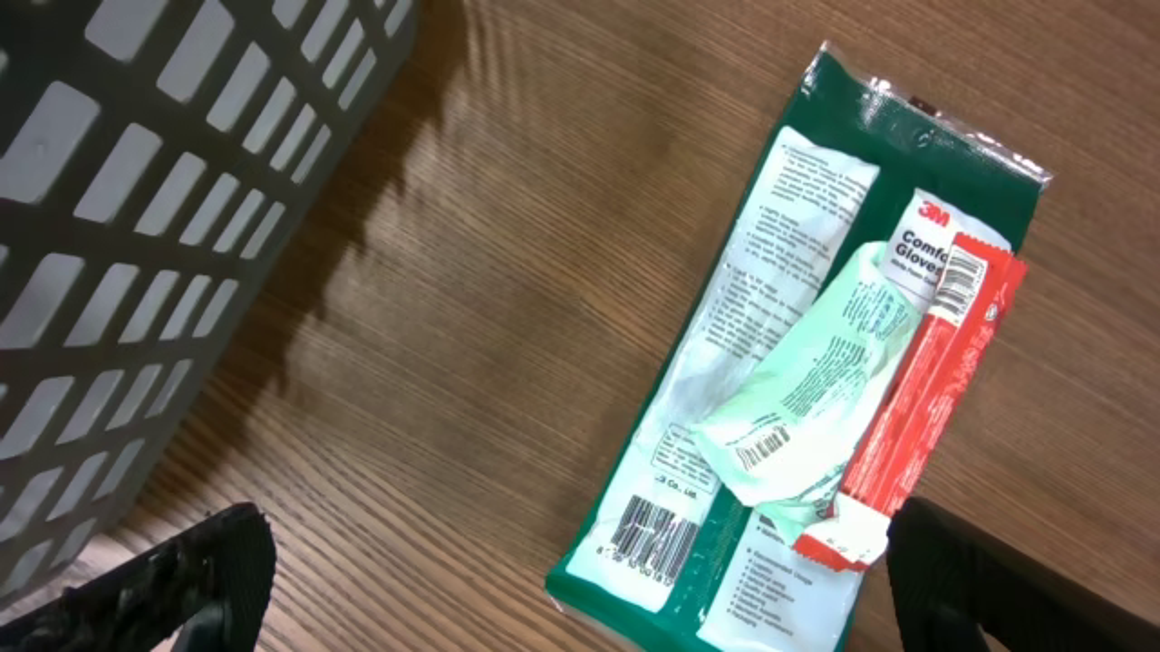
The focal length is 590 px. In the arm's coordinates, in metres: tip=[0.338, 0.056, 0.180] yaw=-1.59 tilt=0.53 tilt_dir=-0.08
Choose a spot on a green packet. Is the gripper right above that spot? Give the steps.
Green packet: at (678, 571)
Where the gripper would land: (566, 426)
Offset right in the image ≈ 0.052 m
Offset up in the image ≈ -0.064 m
Image right, in the arm's axes = (cos(yaw), sin(yaw)) = (cos(-1.59), sin(-1.59)) = (-0.019, -1.000)
Image up, in the arm's axes = (-sin(yaw), cos(yaw)) = (1.000, -0.019)
Move = offset right × image right + offset up × image up = 0.052 × (-0.019, -1.000) + (-0.064) × (1.000, -0.019) = (-0.065, -0.051) m
Target = tip + move = (0.338, 0.056) + (-0.065, -0.051) = (0.273, 0.005) m
Length of the move = √((-0.065)² + (-0.051)²) = 0.083 m
Lined up (within 0.02 m)? 0.083 ≥ 0.02, so no
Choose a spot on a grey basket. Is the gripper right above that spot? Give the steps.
Grey basket: at (187, 105)
Where the gripper would land: (566, 426)
Offset right in the image ≈ -0.112 m
Offset up in the image ≈ 0.101 m
Image right, in the arm's axes = (cos(yaw), sin(yaw)) = (cos(-1.59), sin(-1.59)) = (-0.019, -1.000)
Image up, in the arm's axes = (-sin(yaw), cos(yaw)) = (1.000, -0.019)
Move = offset right × image right + offset up × image up = -0.112 × (-0.019, -1.000) + 0.101 × (1.000, -0.019) = (0.103, 0.110) m
Target = tip + move = (0.338, 0.056) + (0.103, 0.110) = (0.441, 0.166) m
Length of the move = √(0.103² + 0.110²) = 0.151 m
Lined up (within 0.02 m)? 0.151 ≥ 0.02, so no
